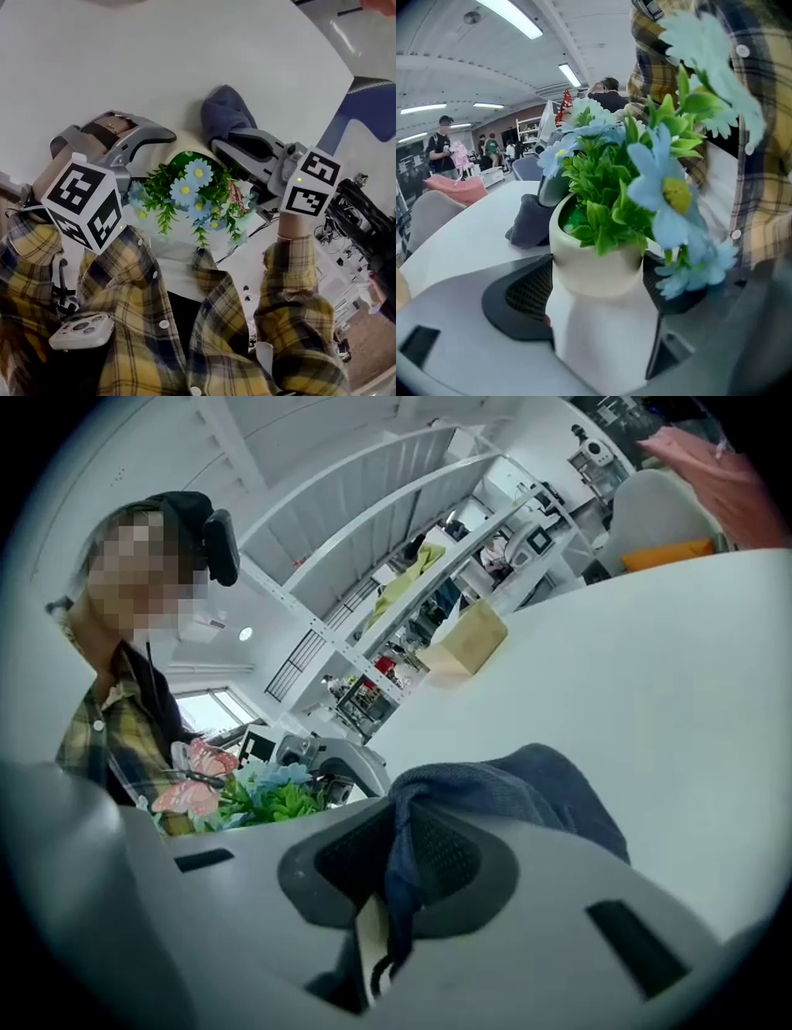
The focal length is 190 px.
Of the cardboard box at (465,644) and the cloth at (521,793), the one with the larger depth is the cardboard box.
The depth of the surface at (326,723) is 2.9 meters.
Relative to the camera, the surface at (409,738) sits at a depth of 0.4 meters.
The real-world distance between the surface at (362,620) and the cloth at (521,793) is approximately 7.3 meters.
